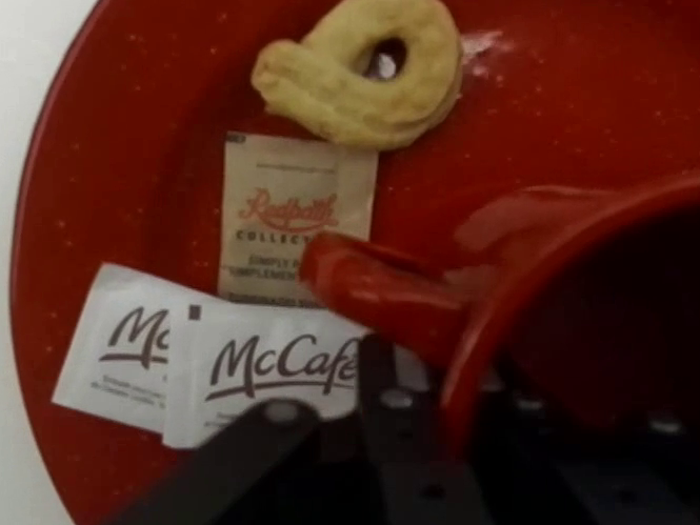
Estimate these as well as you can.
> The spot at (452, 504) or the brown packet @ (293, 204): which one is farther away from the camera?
the brown packet @ (293, 204)
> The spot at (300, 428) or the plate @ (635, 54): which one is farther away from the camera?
the plate @ (635, 54)
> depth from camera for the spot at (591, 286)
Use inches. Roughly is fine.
approximately 8 inches
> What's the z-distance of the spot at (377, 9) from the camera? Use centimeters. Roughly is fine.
approximately 20 centimeters
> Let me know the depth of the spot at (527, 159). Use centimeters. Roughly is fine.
approximately 23 centimeters
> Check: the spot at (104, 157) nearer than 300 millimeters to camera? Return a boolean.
true
